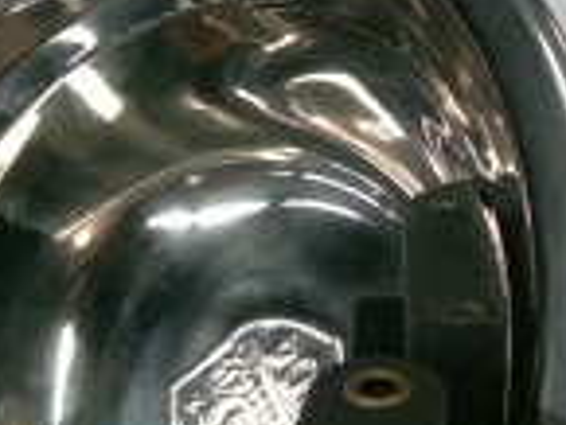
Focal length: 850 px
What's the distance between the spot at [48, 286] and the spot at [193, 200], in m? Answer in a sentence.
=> The distance of the spot at [48, 286] from the spot at [193, 200] is about 0.028 m.
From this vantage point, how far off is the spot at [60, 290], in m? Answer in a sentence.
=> The spot at [60, 290] sits 0.147 m from the camera.
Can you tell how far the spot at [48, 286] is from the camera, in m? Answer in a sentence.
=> The spot at [48, 286] has a depth from the camera of 0.148 m.
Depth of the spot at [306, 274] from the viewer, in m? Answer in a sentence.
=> The image puts the spot at [306, 274] at a depth of 0.127 m.
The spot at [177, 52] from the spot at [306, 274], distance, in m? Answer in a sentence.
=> The direct distance between the spot at [177, 52] and the spot at [306, 274] works out to 0.040 m.
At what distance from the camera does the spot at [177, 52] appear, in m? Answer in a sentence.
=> The spot at [177, 52] lies at roughly 0.135 m from the camera.
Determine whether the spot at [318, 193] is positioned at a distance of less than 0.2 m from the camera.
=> yes
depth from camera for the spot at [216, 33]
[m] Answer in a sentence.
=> The spot at [216, 33] is at a depth of 0.129 m.
